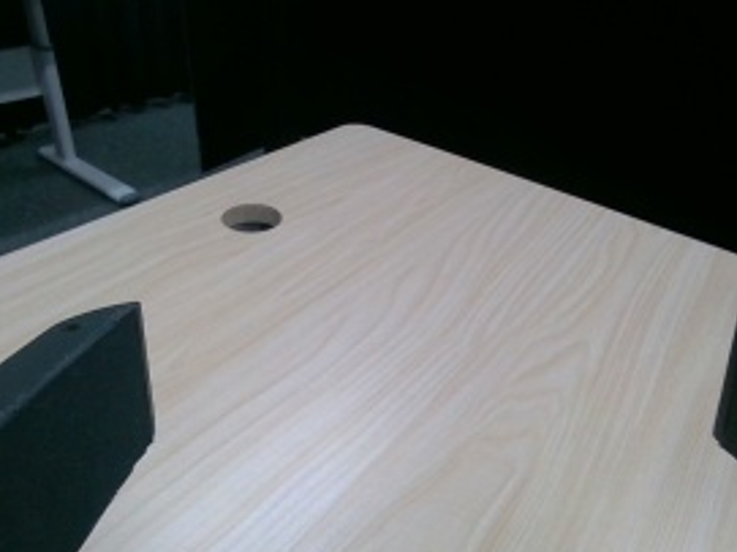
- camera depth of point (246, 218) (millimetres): 498
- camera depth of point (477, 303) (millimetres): 423
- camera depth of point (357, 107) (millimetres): 1267
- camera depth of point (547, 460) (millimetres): 310
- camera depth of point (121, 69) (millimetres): 2405
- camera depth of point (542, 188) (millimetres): 591
